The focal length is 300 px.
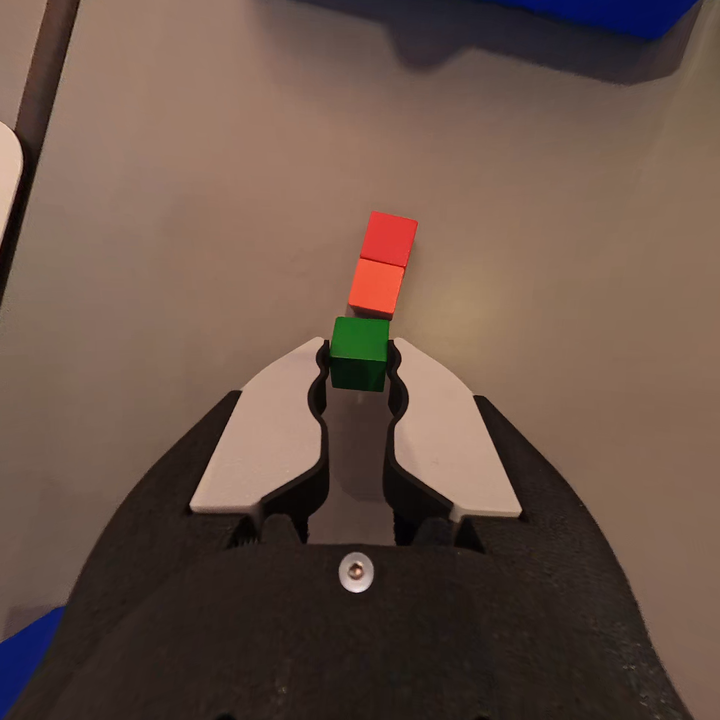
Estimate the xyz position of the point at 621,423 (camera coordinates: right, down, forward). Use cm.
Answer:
(14.8, 3.6, 17.2)

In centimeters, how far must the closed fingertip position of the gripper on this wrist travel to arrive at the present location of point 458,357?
7.0

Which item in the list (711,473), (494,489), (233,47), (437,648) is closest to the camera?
(437,648)

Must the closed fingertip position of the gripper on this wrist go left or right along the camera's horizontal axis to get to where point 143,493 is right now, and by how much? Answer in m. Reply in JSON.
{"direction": "left", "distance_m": 0.045}

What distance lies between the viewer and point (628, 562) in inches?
6.73

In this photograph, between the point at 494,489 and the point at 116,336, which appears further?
the point at 116,336

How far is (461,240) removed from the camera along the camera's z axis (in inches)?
7.07

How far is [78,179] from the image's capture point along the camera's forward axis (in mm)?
200

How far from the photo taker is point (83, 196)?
0.200m

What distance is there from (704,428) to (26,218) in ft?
1.437

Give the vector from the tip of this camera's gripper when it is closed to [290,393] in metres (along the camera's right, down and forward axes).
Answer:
(-0.021, 0.018, -0.050)

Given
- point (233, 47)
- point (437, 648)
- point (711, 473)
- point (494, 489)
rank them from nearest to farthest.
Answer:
point (437, 648) < point (494, 489) < point (711, 473) < point (233, 47)

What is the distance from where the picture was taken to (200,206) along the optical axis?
193mm

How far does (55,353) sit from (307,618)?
0.255 m

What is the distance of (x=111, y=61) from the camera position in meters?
0.197

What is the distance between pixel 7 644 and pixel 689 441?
400 mm

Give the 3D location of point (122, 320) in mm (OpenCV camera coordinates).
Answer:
(-156, -26, 198)

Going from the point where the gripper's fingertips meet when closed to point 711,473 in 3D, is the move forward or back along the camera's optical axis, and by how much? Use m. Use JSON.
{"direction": "forward", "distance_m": 0.023}

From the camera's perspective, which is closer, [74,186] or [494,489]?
[494,489]

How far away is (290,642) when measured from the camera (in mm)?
42

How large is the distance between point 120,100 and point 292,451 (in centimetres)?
26.7

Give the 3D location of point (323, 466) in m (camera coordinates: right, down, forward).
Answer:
(-0.009, 0.025, 0.072)

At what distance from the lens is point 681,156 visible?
0.553 ft

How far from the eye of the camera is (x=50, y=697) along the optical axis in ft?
0.130

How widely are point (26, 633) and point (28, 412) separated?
0.431 ft

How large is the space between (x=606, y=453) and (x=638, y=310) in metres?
0.083

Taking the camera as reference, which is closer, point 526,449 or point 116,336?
point 526,449
